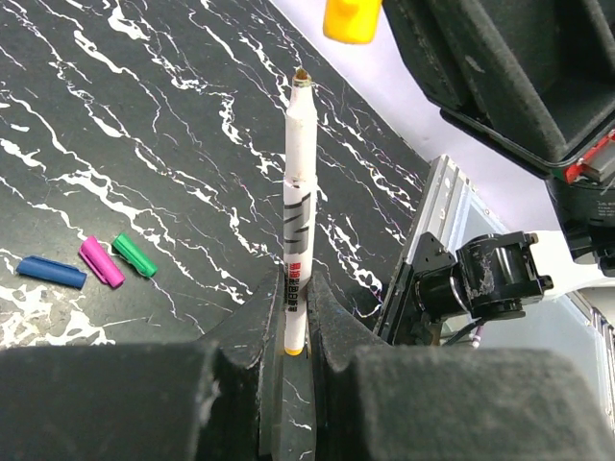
- From this vantage point, how far off is the yellow cap? Roughly is fine.
- 0.07 meters.
- What's the range from the camera to point (194, 44)? Roughly is fine.
- 0.43 meters.
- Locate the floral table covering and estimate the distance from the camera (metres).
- This photo doesn't show any floral table covering.
- Locate a white pen and estimate the distance from the camera (metres).
- (299, 212), 0.12 meters
- Calculate the distance from point (122, 171) to point (250, 36). Roughly is fine.
- 0.27 meters.
